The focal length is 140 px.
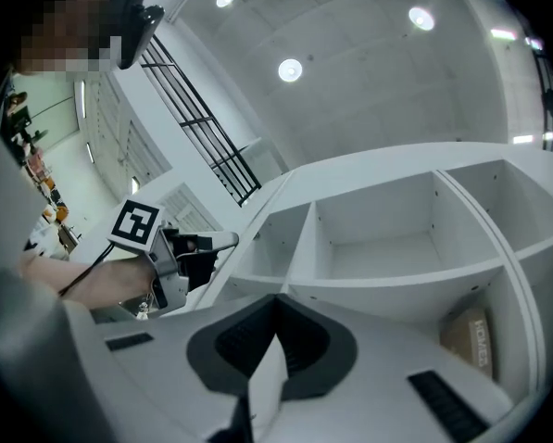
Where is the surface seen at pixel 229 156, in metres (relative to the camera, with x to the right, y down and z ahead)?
(-0.843, -1.175, 2.316)

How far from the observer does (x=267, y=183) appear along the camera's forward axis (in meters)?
2.583

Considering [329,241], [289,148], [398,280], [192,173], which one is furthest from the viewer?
[289,148]

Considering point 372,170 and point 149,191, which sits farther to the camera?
point 149,191

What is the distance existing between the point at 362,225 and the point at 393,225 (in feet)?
0.366

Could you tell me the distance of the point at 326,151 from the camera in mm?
4199

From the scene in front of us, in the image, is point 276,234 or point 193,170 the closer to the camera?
point 276,234

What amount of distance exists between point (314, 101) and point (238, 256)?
469.6 cm

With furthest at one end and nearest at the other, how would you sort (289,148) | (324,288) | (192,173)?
(289,148) > (192,173) > (324,288)

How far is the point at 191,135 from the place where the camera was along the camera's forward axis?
179.9 cm

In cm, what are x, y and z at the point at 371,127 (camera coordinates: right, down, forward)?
(276.7, -274.8, 318.3)

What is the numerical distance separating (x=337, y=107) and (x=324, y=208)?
446.3 centimetres

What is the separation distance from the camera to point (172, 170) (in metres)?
1.351

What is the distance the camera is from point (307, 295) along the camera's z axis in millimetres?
274

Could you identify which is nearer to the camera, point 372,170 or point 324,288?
point 324,288

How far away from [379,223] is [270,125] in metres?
3.957

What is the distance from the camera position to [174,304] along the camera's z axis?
147 mm

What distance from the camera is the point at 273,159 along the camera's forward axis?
3.805 m

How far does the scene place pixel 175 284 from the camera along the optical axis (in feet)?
0.512

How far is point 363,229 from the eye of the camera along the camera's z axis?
18.79 inches

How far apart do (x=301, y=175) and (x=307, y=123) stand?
10.512 ft

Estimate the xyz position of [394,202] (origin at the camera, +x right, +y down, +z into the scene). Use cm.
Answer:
(37.5, -6.3, 37.0)

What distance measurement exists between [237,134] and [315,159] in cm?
277.1
